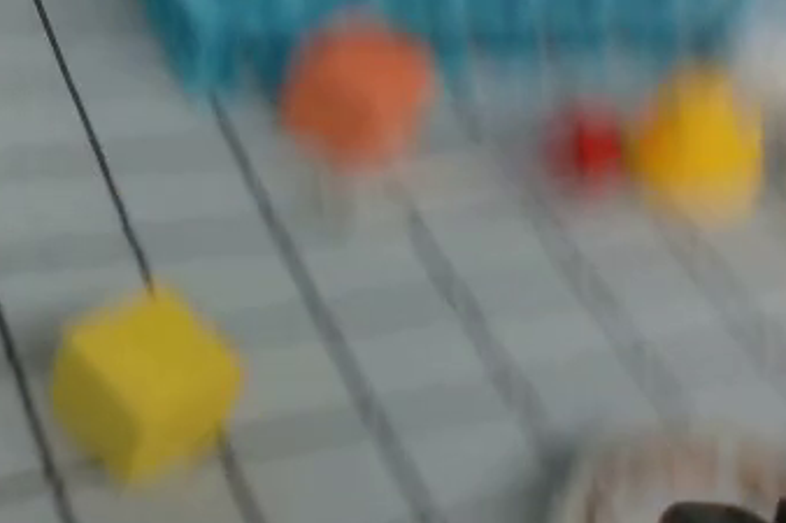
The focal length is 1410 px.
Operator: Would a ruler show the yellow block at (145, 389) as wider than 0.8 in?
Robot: Yes
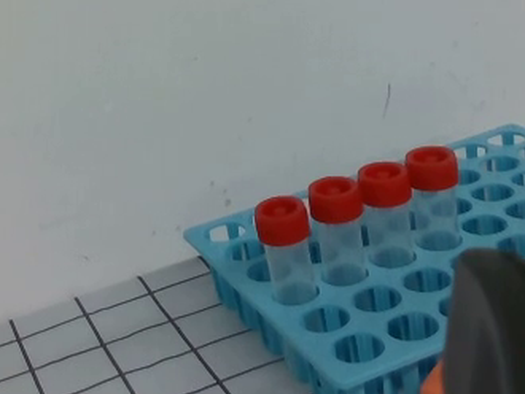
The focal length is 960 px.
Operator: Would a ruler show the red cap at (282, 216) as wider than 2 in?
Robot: No
